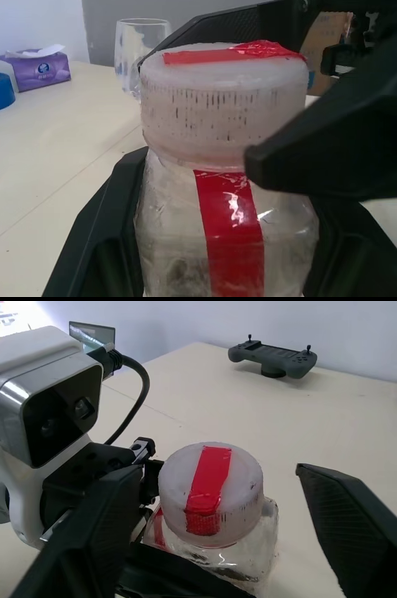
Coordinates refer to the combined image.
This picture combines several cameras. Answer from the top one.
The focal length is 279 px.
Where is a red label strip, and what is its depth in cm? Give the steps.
Location: (230, 230)
Endpoints: (205, 237), (260, 228)
Size in the image = √((260 − 205)² + (237 − 228)²) = 56 px
True size ≈ 1.2 cm
Distance = focal length × true size / size in the image = 279 × 1.2 / 56 = 6.0 cm
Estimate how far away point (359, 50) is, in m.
0.108
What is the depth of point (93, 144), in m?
0.395
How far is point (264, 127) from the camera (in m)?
0.061
